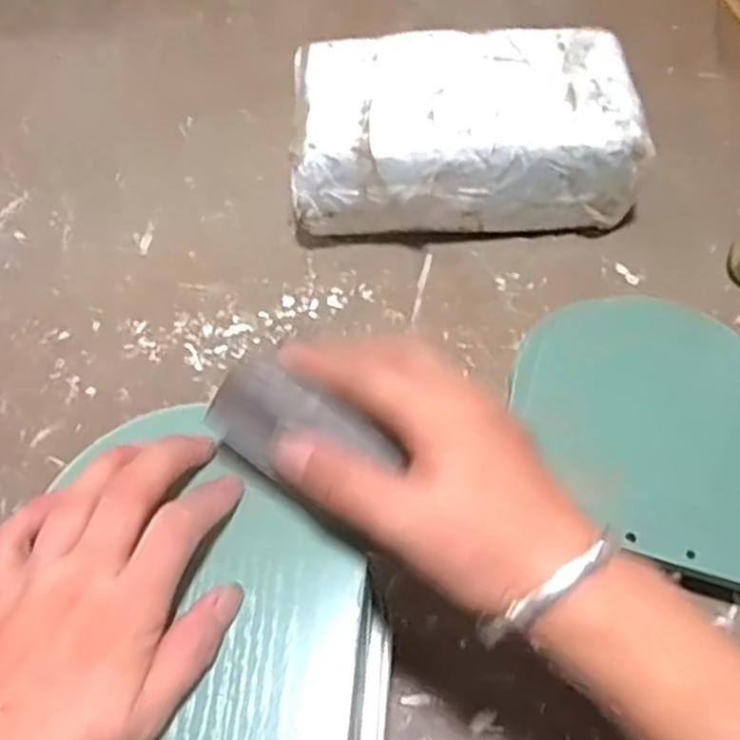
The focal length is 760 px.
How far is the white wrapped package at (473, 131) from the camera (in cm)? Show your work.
Opposite edges: (291, 149), (652, 140)
Actual size ≈ 26.2 cm
Size in the image = √((652 - 291)² + (149 - 140)²) = 361 px
Distance from the camera = focal length · actual size / size in the image = 760 · 26.2 / 361 = 55.2 cm
